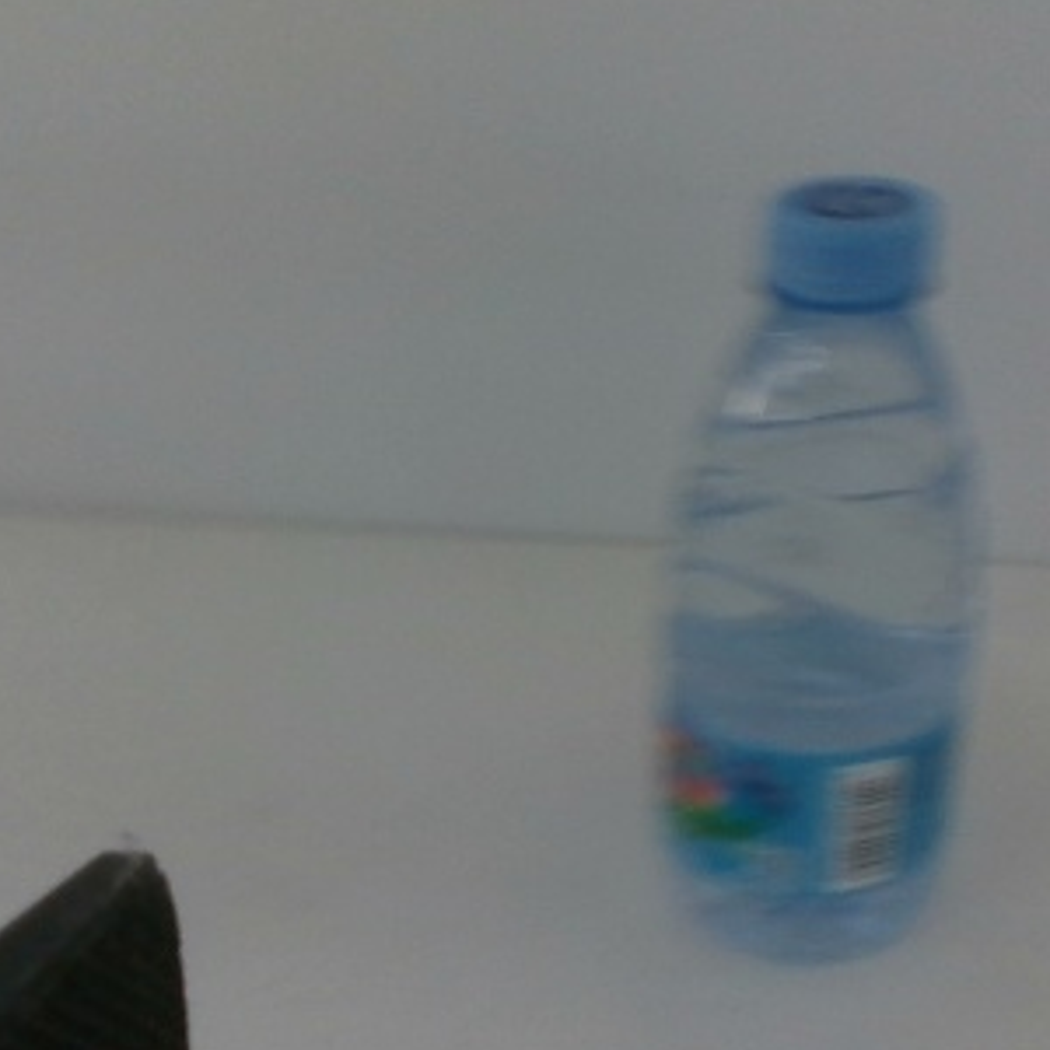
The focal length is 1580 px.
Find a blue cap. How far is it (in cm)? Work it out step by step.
Location: (855, 222)
Opposite edges: (771, 245), (932, 245)
Apparent size = 932 - 771 = 161 px
Real size ≈ 3.0 cm
Distance from the camera = focal length · real size / apparent size = 1580 · 3.0 / 161 = 29.4 cm
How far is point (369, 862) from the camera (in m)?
0.396
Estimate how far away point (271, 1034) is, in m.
0.348
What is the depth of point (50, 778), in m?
0.432
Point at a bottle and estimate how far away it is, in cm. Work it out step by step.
Location: (796, 810)
Opposite edges: (798, 960), (856, 179)
Apparent size = √((856 - 798)² + (960 - 179)²) = 783 px
Real size ≈ 17.0 cm
Distance from the camera = focal length · real size / apparent size = 1580 · 17.0 / 783 = 34.3 cm
